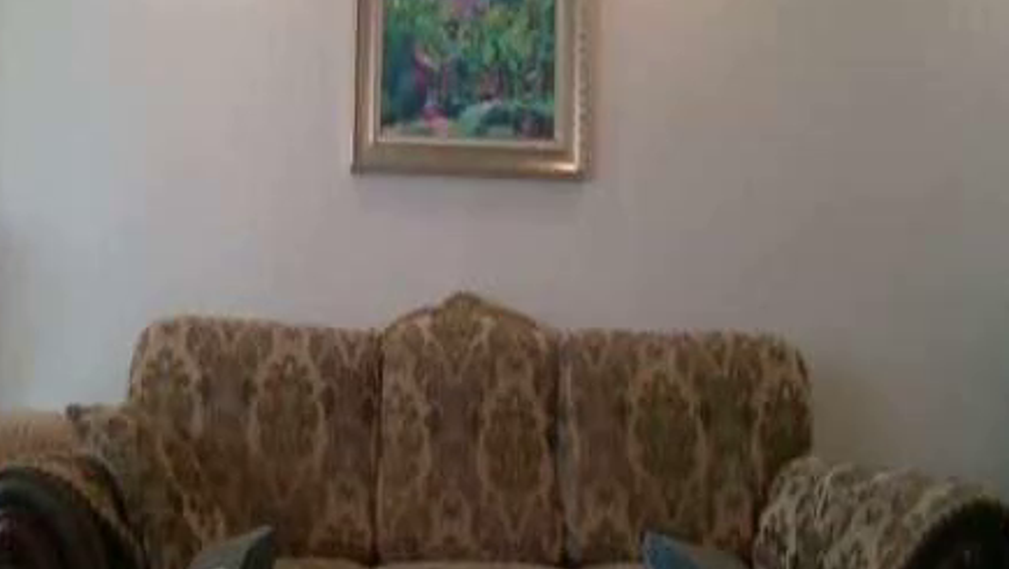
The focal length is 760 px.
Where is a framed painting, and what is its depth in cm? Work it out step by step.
Location: (469, 33)
Edge pixels: (358, 48), (583, 53)
Span in pixels = sqrt((583 - 358)^2 + (53 - 48)^2) = 225 px
Actual span ≈ 78.1 cm
Distance = focal length * actual span / span in pixels = 760 * 78.1 / 225 = 263.8 cm
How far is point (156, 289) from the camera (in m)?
2.544
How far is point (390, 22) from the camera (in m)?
2.618
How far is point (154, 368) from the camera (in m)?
2.220
